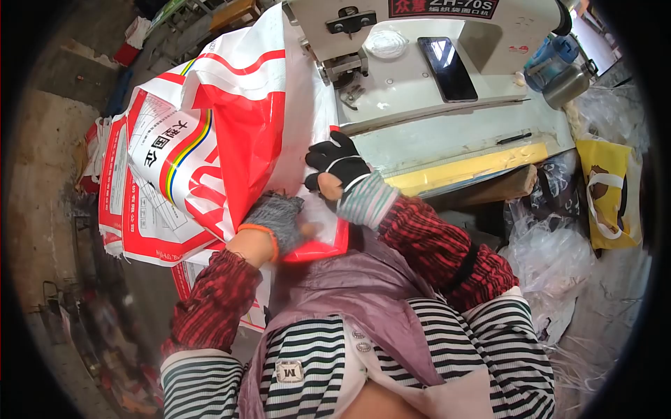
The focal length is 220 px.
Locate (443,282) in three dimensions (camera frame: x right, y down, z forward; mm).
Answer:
(150, 106, 242)

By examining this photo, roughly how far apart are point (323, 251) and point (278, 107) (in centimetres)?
21.2

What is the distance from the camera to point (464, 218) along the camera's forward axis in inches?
39.29

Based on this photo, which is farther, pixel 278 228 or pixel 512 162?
pixel 512 162

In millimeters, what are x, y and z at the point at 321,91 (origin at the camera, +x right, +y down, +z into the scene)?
(-17, -211, 370)

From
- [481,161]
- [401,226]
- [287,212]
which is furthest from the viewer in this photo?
[481,161]

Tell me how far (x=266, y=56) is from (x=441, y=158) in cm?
35.6

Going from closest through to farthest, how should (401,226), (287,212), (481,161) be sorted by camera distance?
(401,226) < (287,212) < (481,161)

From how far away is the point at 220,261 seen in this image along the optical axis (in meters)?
0.23

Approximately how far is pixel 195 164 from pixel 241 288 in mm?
208

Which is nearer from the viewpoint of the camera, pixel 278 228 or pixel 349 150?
pixel 278 228

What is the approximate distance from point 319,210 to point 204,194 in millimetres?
194

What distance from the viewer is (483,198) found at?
56.0 centimetres

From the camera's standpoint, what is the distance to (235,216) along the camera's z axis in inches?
10.83

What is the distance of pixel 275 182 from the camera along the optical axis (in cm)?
39.0

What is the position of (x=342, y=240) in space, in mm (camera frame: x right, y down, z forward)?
(18, 58, 331)

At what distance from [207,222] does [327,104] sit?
0.28 meters

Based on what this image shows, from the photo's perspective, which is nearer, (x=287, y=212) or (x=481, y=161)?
(x=287, y=212)

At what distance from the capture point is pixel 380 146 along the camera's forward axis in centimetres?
40.0

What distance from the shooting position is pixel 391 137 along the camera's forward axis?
1.291 ft

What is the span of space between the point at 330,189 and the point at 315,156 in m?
0.06

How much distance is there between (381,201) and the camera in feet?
0.88

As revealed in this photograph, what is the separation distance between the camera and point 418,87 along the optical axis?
33.4 centimetres
